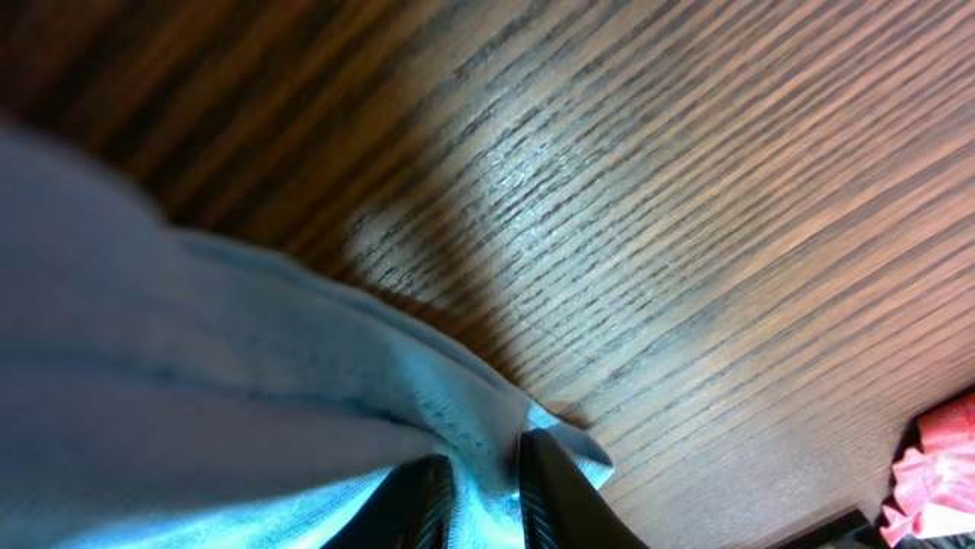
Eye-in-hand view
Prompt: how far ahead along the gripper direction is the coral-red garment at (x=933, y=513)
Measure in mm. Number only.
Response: 91

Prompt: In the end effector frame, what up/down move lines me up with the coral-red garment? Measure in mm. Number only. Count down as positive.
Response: 125

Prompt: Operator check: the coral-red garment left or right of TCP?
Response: right

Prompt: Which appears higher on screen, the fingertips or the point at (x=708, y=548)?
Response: the fingertips

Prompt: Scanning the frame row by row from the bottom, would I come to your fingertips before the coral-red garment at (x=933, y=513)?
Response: no

